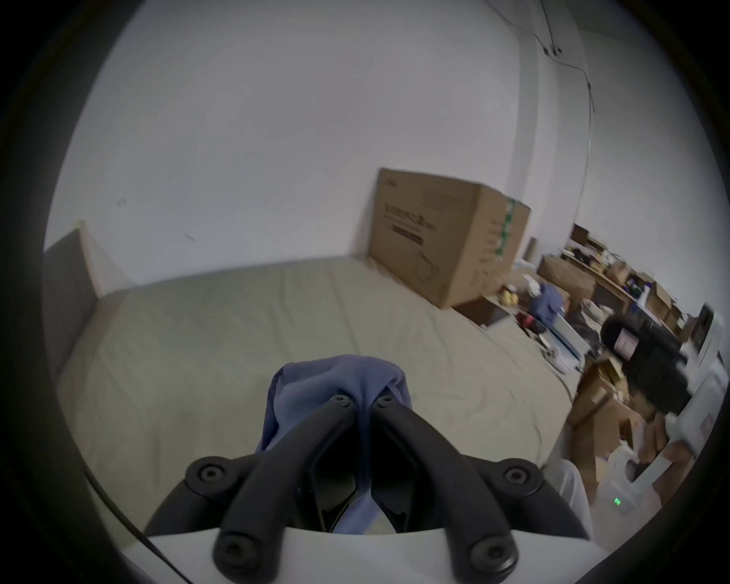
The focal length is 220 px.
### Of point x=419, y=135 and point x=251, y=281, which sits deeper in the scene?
Point x=419, y=135.

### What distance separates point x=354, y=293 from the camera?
83.1 cm.

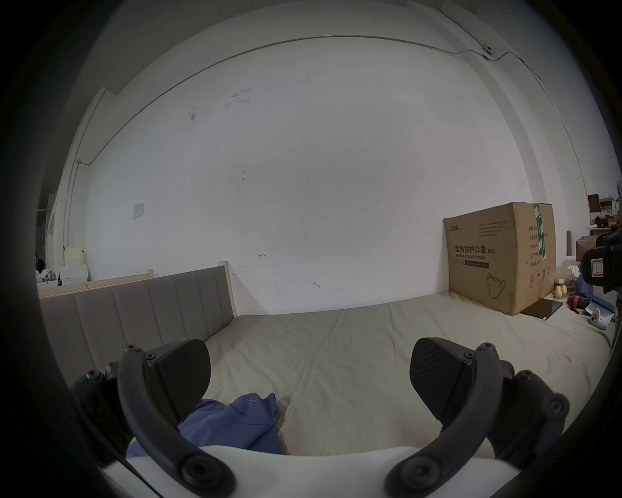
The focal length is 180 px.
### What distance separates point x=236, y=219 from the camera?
118.1 cm.

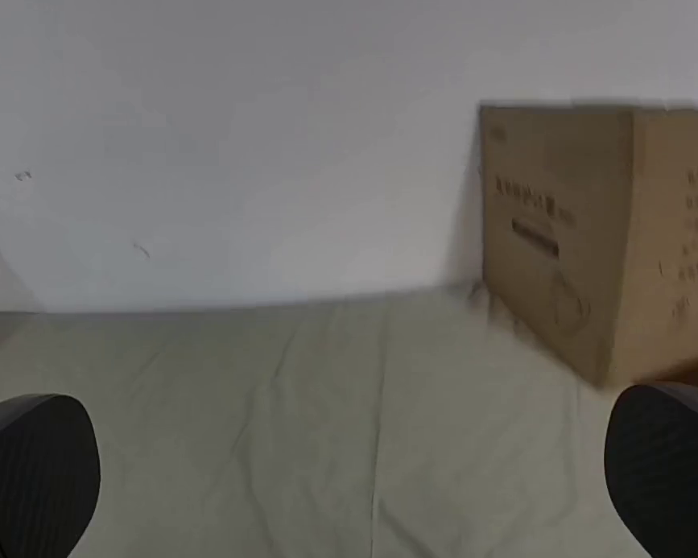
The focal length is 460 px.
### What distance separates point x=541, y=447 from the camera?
63.3 cm.

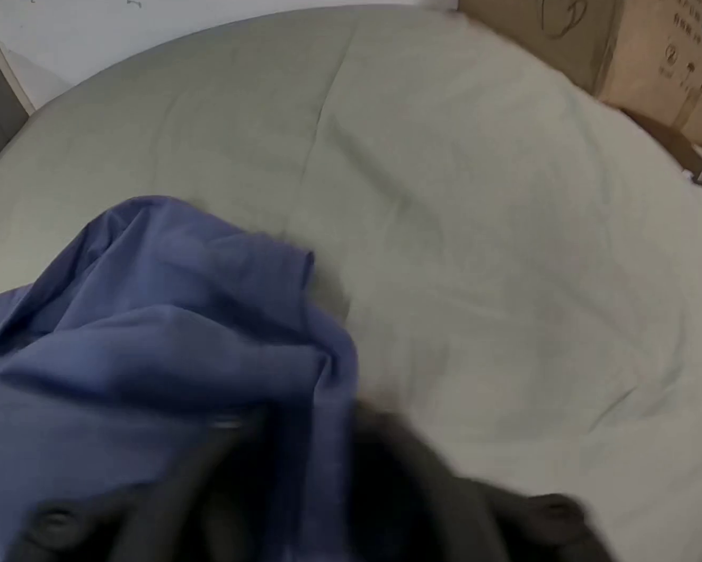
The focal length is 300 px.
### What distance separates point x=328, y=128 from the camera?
22.1 cm.

